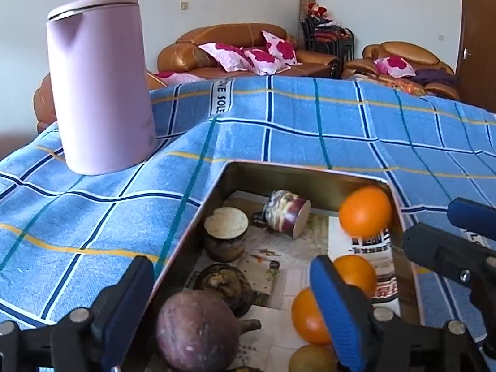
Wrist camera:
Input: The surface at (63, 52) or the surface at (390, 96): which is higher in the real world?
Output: the surface at (63, 52)
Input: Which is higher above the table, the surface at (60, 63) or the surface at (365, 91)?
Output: the surface at (60, 63)
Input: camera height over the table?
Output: 16.6 centimeters
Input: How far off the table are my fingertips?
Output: 6.0 centimeters
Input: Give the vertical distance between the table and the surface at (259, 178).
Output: 2.4 centimeters
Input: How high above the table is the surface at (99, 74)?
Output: 11.5 centimeters
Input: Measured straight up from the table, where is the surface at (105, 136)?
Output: 4.1 centimeters
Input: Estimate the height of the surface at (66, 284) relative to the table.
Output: 0.0 centimeters
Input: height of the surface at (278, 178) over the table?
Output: 2.9 centimeters
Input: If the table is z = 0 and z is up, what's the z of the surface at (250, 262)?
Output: 0.0 centimeters
